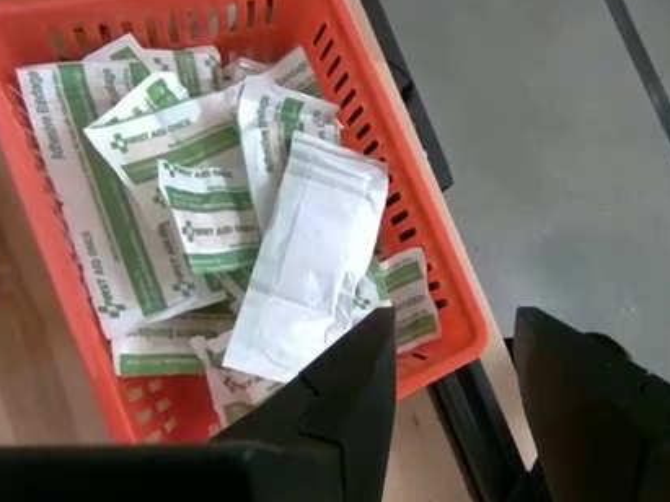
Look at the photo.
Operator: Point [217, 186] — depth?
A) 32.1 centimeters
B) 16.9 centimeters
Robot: B
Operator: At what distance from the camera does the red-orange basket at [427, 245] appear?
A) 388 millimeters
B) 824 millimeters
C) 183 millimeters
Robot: C
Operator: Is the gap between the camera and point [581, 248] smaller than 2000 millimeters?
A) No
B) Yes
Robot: B
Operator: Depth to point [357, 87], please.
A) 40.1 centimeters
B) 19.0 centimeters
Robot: B
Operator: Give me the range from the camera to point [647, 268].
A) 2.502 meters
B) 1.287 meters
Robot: B
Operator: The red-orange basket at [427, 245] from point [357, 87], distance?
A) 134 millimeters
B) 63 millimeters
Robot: B
